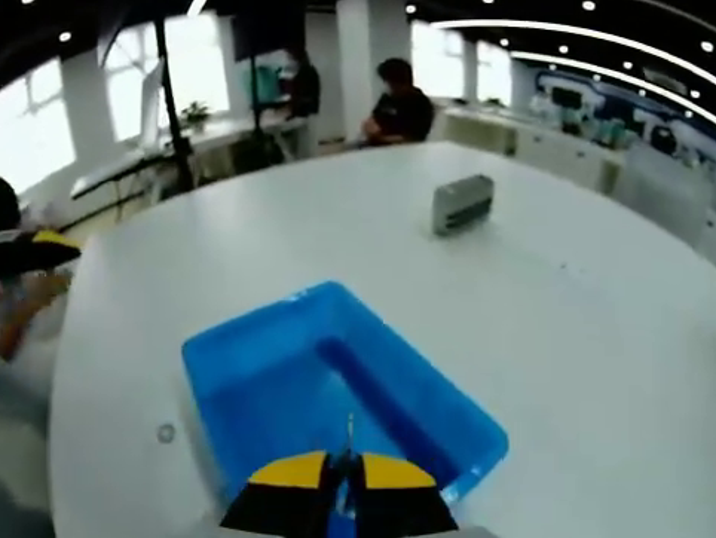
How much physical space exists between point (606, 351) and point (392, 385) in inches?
8.91

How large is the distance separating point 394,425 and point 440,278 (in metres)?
0.186

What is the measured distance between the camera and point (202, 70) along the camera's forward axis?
3063 mm

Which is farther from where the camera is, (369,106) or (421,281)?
(369,106)

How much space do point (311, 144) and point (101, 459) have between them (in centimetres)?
233.9

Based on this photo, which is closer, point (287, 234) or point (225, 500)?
point (225, 500)

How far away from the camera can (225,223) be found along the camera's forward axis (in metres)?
0.473

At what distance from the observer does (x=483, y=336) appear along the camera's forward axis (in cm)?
25.8

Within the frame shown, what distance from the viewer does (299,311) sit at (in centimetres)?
22.7

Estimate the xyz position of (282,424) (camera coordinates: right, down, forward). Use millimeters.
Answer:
(-49, 103, 186)

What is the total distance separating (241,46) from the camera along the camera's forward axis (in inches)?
56.93

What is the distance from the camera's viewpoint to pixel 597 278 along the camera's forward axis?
1.099ft

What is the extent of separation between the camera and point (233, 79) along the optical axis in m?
3.359

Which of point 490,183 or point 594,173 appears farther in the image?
point 594,173

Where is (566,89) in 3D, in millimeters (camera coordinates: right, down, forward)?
(3202, -2819, 3450)

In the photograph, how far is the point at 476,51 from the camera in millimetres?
4573

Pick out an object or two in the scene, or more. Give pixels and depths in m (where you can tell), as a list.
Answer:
- slim metal tweezers (349, 437)
- open blue rectangular plastic container (278, 367): 0.227 m

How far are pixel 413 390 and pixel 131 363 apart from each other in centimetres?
24.8
